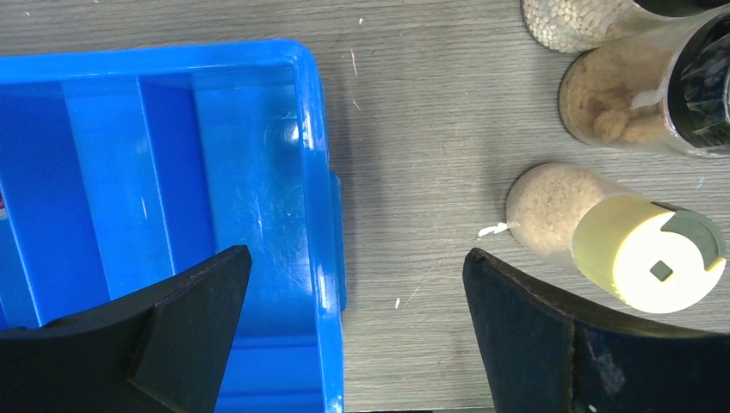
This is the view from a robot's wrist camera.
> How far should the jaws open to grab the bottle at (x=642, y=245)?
1.9 in
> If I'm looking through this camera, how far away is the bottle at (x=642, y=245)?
6.0 in
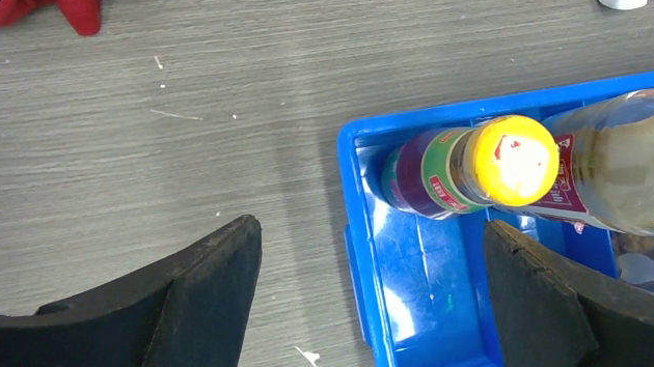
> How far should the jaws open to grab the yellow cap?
1.3 in
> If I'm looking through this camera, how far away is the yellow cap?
6.2 in
